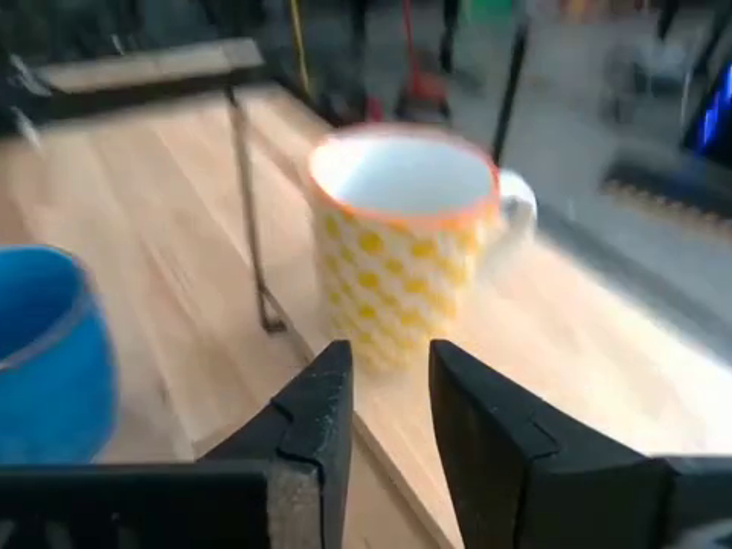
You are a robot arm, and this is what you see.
Operator: How much distance separates the camera from pixel 697,89? No need to be exact.
Robot: Depth: 119 inches.
Operator: which one closer to camera, pixel 261,386 or the pale yellow checked mug at 404,246?
Robot: Closer: the pale yellow checked mug at 404,246
Operator: Camera distance of pixel 706,317? No need to be exact.
Robot: Maybe 65 inches.
